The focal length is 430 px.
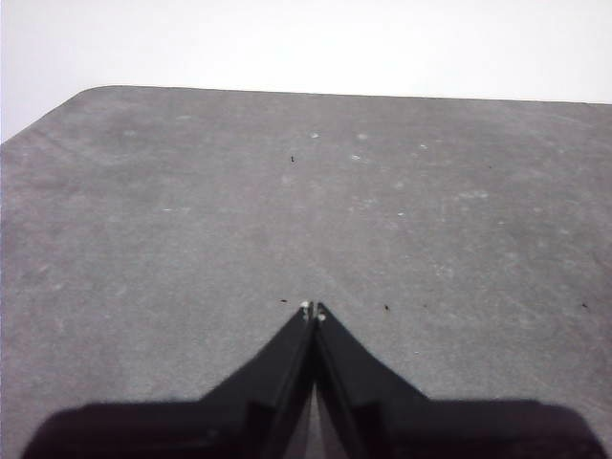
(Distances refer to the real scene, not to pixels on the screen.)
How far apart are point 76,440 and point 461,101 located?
783 mm

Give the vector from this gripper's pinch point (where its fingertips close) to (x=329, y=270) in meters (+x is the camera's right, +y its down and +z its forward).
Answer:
(0.013, 0.005, 0.210)

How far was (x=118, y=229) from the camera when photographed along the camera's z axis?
0.377 m

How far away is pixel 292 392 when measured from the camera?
0.090 m

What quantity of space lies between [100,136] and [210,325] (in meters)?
0.372

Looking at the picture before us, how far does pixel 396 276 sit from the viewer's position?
339 mm

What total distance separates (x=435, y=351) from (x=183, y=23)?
2.063ft

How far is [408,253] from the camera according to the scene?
0.366 meters

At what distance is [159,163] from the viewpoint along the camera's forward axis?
491 millimetres

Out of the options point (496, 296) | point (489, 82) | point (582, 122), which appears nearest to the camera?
point (496, 296)

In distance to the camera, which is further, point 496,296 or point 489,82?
point 489,82

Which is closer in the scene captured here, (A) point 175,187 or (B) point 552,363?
(B) point 552,363

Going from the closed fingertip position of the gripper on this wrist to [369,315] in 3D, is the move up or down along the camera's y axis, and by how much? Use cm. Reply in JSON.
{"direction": "down", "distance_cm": 3.3}

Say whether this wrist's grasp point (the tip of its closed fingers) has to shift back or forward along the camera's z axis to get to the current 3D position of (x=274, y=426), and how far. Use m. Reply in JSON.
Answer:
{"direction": "back", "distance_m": 0.058}

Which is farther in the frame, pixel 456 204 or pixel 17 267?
pixel 456 204

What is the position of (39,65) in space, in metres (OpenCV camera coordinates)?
(-0.442, -0.267, 0.704)

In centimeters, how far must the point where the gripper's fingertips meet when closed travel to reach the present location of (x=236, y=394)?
5.4

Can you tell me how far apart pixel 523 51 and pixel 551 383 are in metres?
0.615

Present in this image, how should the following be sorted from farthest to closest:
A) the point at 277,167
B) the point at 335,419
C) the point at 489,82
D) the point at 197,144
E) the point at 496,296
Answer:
the point at 489,82, the point at 197,144, the point at 277,167, the point at 496,296, the point at 335,419

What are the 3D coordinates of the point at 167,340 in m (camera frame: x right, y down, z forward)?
(-0.092, 0.070, 0.276)

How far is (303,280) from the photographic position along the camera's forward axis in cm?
33.1

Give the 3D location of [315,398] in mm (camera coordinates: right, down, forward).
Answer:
(1, 91, 235)

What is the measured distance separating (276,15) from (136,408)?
71.1cm

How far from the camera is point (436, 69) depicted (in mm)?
718

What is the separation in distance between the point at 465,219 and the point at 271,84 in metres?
0.445

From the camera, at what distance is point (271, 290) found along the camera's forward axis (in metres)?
0.320

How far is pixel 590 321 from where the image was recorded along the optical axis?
30.7cm
